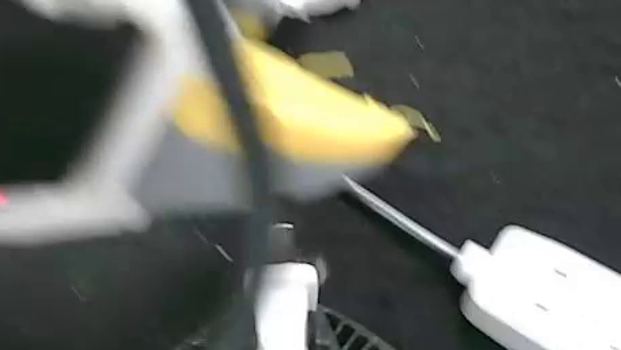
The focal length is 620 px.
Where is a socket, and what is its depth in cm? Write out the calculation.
Pixel: (569, 311)
Endpoints: (473, 324), (523, 228)
Apparent size = √((523 - 473)² + (324 - 228)²) = 108 px
Physical size ≈ 3.1 cm
Distance = focal length × physical size / apparent size = 620 × 3.1 / 108 = 17.8 cm
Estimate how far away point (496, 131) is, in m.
0.21
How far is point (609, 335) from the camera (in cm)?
16.3
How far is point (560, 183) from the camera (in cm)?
20.4
